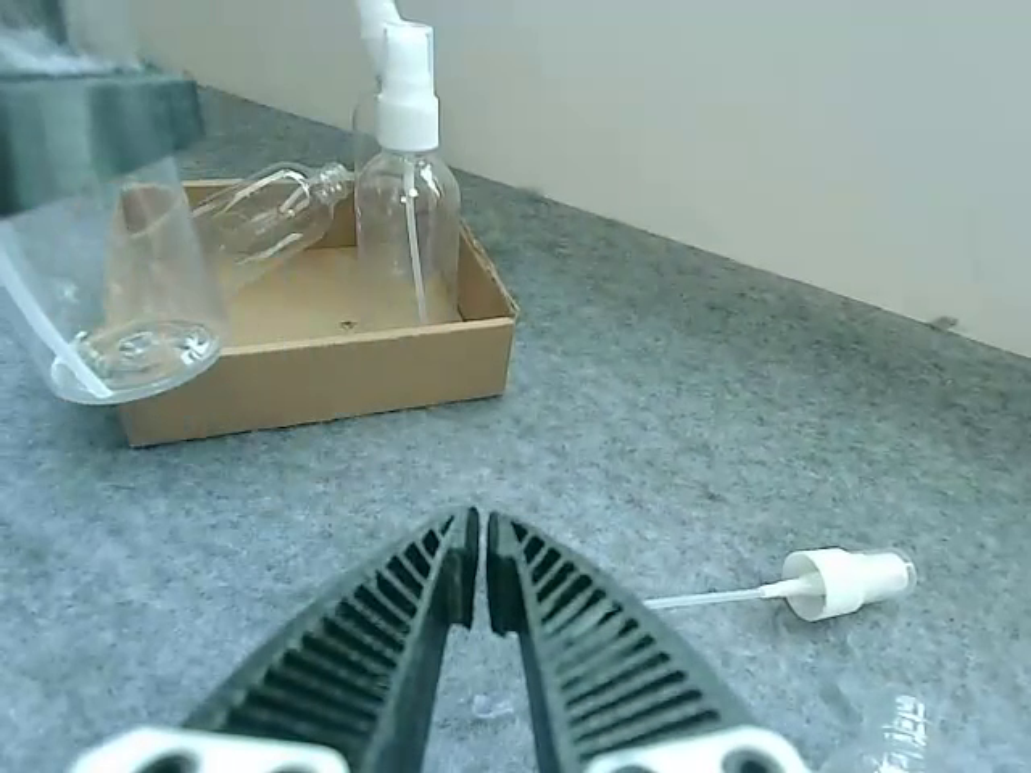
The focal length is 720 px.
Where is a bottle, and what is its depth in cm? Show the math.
Pixel: (406, 189)
Edges: (360, 175), (451, 175)
Size in pixels = 451 - 360 = 91 px
Actual size: about 3.5 cm
Distance from the camera = focal length * actual size / size in pixels = 720 * 3.5 / 91 = 27.7 cm
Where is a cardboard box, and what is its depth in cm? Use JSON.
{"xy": [298, 363], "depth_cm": 27.3}
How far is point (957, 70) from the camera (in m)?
0.354
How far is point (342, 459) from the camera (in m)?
0.284
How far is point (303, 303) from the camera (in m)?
0.361
